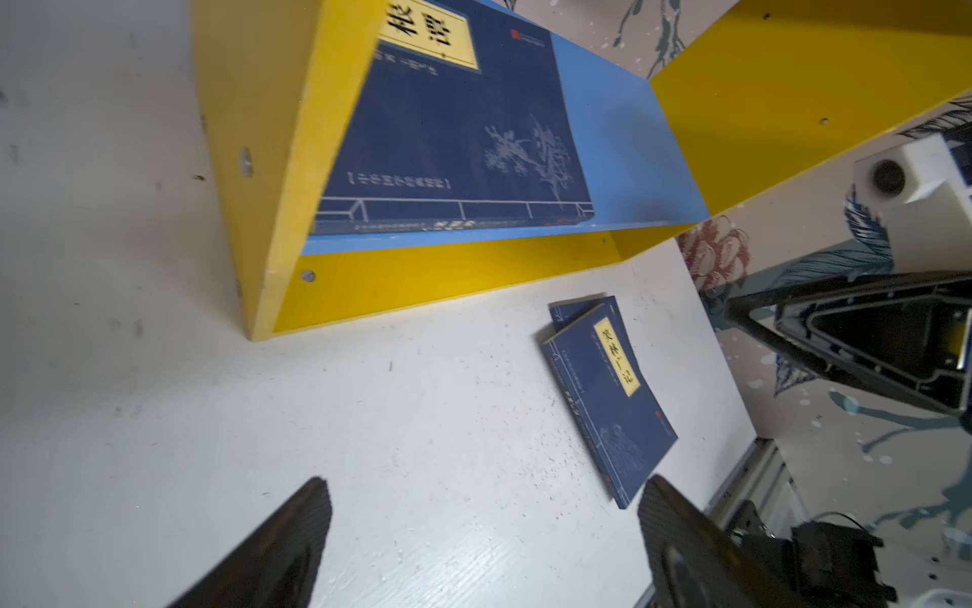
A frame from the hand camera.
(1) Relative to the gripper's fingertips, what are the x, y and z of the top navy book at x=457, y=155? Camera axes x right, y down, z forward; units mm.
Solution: -13, -118, 79
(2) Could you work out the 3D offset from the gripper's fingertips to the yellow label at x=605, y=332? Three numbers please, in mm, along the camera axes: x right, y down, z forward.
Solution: 157, -7, 346
